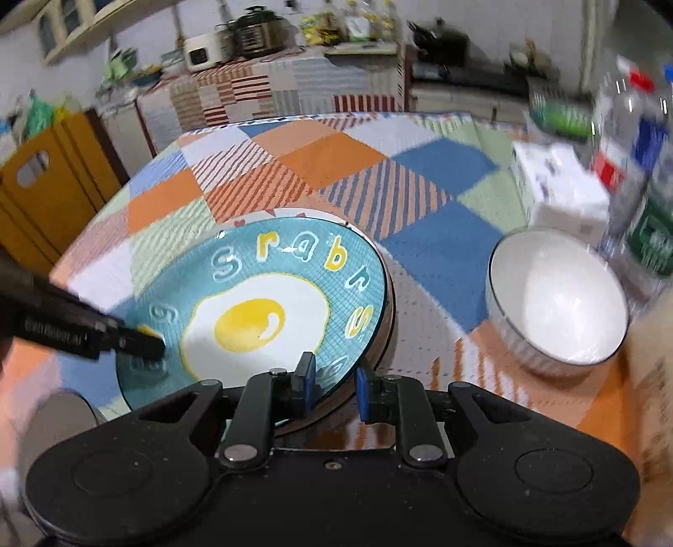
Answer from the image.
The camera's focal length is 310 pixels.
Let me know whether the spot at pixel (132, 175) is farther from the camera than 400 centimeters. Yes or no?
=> no
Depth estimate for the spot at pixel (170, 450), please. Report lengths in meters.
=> 0.053 meters
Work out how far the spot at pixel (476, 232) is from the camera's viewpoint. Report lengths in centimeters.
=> 29.1 centimeters
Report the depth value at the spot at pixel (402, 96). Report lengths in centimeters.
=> 102.7 centimeters
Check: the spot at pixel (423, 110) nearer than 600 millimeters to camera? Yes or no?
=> no
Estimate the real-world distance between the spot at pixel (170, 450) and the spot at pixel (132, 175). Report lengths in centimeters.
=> 209.7 centimeters
